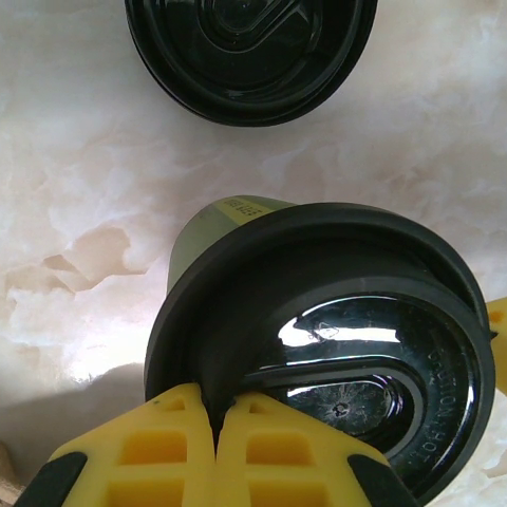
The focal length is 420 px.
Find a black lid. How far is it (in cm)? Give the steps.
Location: (243, 62)
Edges: (145, 62), (355, 62)
Apparent size = 355 - 145 = 210 px
Physical size ≈ 7.8 cm
Depth = focal length * physical size / apparent size = 420 * 7.8 / 210 = 15.6 cm
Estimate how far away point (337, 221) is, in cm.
9.3
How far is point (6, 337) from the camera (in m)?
0.198
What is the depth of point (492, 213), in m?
0.221
